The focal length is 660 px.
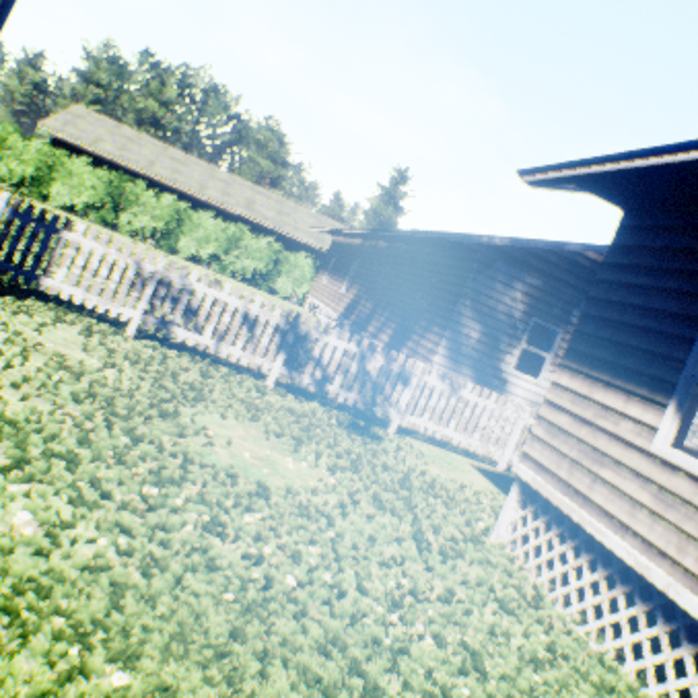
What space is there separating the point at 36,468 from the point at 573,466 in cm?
522

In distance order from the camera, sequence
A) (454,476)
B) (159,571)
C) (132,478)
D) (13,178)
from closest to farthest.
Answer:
(159,571)
(132,478)
(454,476)
(13,178)

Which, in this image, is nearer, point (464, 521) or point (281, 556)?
point (281, 556)

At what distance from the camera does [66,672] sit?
129 inches

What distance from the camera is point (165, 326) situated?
1137 cm

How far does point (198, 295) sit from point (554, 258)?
972cm

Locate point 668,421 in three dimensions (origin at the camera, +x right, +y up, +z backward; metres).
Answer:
(3.06, -0.68, -6.12)

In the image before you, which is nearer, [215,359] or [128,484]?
[128,484]

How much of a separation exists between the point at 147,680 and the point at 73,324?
793cm

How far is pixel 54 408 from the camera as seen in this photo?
6.42 meters

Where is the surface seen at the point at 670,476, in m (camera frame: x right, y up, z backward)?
(2.94, -1.16, -5.86)

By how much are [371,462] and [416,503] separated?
134 centimetres

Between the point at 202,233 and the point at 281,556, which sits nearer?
the point at 281,556

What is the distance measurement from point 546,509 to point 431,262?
12.7m

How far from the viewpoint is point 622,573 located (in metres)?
6.16

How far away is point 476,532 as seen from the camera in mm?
8262

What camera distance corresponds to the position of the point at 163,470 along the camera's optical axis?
20.1 feet

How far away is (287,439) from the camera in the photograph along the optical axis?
29.0ft

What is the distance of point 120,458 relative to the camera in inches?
237

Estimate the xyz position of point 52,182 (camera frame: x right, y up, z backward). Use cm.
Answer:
(-1458, 838, -3361)

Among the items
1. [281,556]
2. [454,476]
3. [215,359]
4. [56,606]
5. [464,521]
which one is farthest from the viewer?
[215,359]

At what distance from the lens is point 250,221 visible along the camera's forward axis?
39.4 metres

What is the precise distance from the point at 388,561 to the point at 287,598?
1.60 meters
